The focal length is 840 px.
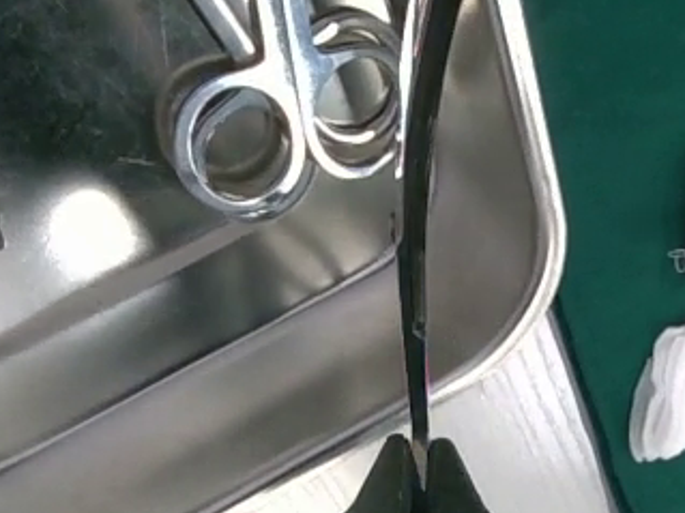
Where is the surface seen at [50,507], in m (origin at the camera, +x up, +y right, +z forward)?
(-0.055, -0.064, 0.185)

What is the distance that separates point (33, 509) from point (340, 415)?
7.1 cm

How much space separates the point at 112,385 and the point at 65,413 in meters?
0.012

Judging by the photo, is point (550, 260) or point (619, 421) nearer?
point (550, 260)

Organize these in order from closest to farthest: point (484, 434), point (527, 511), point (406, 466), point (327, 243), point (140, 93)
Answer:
point (406, 466) < point (140, 93) < point (327, 243) < point (484, 434) < point (527, 511)

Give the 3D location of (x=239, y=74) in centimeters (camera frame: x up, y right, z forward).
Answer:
(3.4, -1.9, 16.6)

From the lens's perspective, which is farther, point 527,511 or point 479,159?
point 527,511

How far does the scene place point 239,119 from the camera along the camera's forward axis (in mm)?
172

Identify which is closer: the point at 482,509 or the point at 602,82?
the point at 482,509

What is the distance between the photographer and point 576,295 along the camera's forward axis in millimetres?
229

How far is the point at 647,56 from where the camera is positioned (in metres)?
0.202

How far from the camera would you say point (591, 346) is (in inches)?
9.47

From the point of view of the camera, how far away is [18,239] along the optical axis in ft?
0.563

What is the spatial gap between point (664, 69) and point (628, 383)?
100mm

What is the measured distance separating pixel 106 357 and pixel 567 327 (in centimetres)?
12.4

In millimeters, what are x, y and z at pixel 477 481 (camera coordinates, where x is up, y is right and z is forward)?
(-71, 42, 256)

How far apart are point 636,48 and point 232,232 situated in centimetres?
10.5

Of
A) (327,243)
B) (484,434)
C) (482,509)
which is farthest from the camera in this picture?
(484,434)

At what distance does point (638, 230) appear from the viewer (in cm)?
22.7

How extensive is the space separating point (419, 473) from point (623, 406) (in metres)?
0.160

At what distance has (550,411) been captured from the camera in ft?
0.827

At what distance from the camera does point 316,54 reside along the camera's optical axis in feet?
0.557

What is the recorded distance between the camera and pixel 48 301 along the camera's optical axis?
18.0 centimetres
